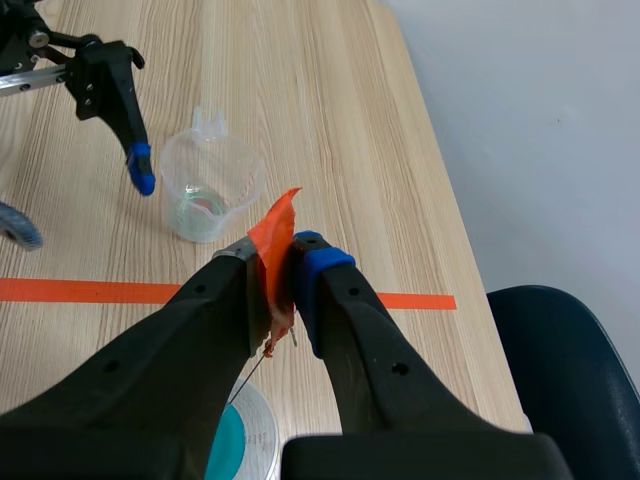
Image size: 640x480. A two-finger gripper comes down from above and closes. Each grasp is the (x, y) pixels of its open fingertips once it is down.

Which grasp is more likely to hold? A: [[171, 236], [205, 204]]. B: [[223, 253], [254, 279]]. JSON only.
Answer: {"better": "A", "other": "misses"}

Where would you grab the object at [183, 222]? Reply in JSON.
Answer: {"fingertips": [[234, 195], [265, 206]]}

